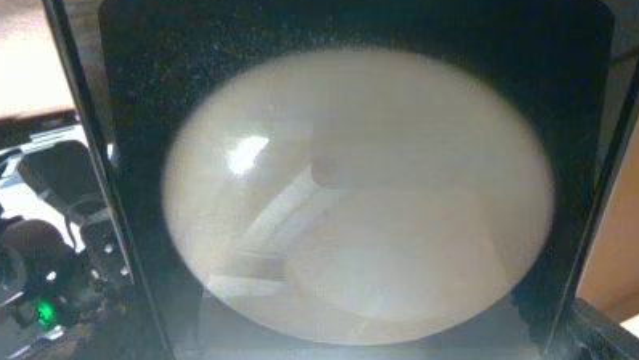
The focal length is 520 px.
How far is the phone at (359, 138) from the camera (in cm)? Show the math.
Real size ≈ 7.2 cm
Edges: (89, 138), (626, 138)
Size in pixels = 626 - 89 = 537 px
Depth = focal length · real size / size in pixels = 520 · 7.2 / 537 = 7.0 cm
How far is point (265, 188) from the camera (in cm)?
7.3
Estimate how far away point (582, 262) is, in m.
0.08
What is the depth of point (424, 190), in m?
0.07
